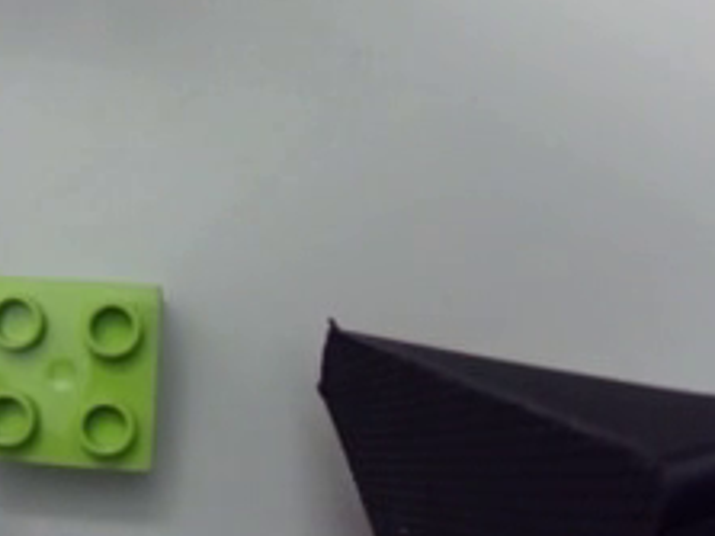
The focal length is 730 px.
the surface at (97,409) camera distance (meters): 0.110
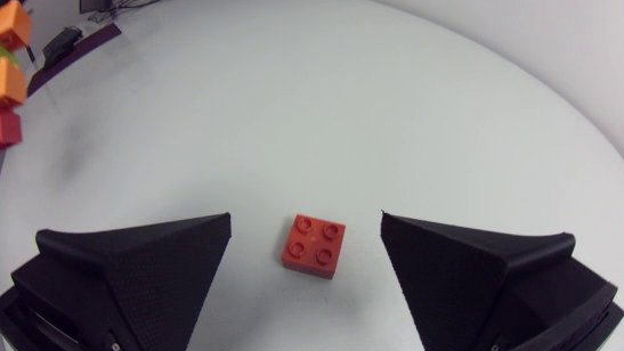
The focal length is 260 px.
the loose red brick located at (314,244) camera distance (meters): 0.149
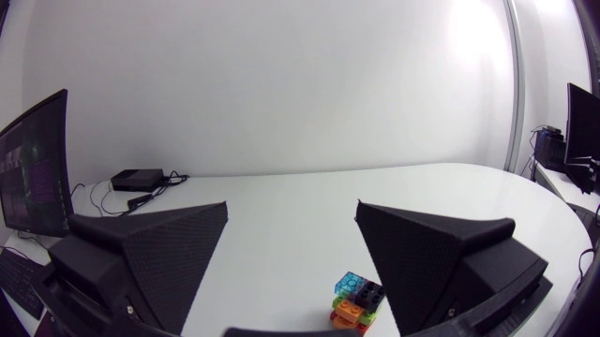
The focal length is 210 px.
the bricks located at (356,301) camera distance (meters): 0.203
